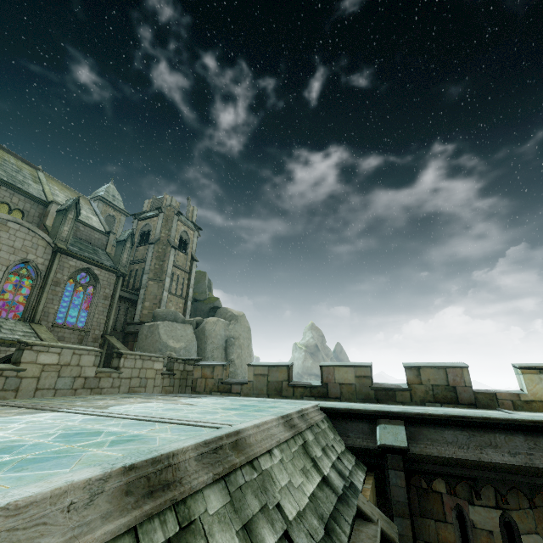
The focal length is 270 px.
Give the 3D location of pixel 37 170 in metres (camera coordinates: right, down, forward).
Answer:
(-24.83, -10.68, 28.84)

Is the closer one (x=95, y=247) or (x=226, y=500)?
(x=226, y=500)

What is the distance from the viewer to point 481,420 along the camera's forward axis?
23.4 ft

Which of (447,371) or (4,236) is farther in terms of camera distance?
(4,236)

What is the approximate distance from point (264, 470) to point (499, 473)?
259 inches

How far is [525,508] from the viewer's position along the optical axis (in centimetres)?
646

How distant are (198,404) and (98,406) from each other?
261cm

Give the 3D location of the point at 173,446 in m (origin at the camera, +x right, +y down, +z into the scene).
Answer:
(-1.12, 2.00, 3.11)

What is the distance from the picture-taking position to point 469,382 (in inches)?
412

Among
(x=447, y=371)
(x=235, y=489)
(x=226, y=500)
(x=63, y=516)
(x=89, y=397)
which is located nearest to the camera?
(x=63, y=516)

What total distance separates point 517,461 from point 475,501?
145 cm

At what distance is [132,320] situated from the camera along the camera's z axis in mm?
28922

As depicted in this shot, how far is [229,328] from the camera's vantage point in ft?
105

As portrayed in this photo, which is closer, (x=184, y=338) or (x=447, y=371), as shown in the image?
(x=447, y=371)

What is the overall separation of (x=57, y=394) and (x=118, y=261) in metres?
20.5

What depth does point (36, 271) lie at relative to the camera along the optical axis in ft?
69.2

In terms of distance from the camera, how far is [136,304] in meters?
29.5

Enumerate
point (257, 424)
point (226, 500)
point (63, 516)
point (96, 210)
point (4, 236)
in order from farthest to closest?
point (96, 210)
point (4, 236)
point (257, 424)
point (226, 500)
point (63, 516)

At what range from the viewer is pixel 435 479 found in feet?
23.6

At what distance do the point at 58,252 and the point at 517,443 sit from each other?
2872 centimetres

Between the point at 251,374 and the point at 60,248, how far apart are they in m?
19.5

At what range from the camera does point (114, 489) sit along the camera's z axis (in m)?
2.25

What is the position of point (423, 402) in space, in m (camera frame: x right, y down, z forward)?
(6.05, 5.21, 10.78)
